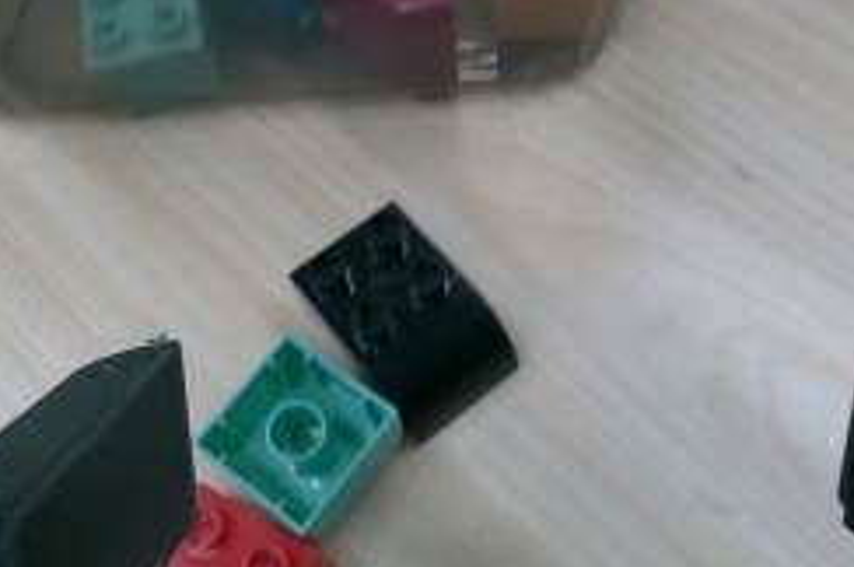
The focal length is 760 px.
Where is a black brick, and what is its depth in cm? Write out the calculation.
Position in the image: (407, 316)
Endpoints: (347, 235), (472, 404)
Size in pixels = √((472 − 347)² + (404 − 235)²) = 210 px
Actual size ≈ 5.0 cm
Depth = focal length × actual size / size in pixels = 760 × 5.0 / 210 = 18.1 cm
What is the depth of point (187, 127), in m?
0.221
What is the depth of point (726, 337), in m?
0.189
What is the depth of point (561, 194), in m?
0.207
